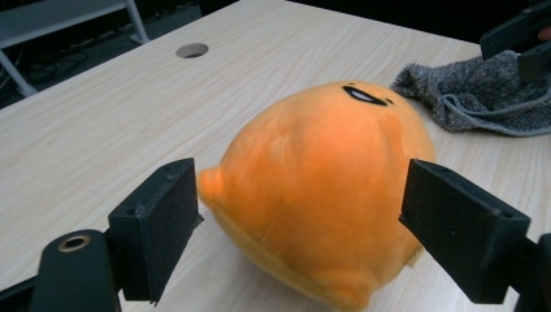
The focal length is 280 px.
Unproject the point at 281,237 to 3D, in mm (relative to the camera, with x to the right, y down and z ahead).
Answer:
(3, 39, 136)

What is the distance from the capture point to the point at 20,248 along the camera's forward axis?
0.219m

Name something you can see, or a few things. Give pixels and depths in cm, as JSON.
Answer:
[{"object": "plush", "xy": [325, 195], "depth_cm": 11.9}]

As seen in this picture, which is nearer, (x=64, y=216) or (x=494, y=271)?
(x=494, y=271)

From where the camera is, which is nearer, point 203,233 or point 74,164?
point 203,233

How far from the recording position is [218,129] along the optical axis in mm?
306

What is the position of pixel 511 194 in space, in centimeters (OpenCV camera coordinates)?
(19.9, 3.2, 23.6)

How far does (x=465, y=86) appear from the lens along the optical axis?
294 millimetres

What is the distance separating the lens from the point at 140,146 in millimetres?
293

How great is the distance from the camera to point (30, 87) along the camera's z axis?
155.6 cm

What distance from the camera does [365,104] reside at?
0.136m

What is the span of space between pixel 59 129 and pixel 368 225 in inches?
13.78

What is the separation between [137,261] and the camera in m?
0.066

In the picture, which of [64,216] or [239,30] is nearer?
[64,216]

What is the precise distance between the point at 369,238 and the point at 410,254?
0.023 metres

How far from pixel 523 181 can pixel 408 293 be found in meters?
0.156

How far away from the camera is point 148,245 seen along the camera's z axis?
0.066 meters

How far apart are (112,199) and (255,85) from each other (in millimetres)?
208
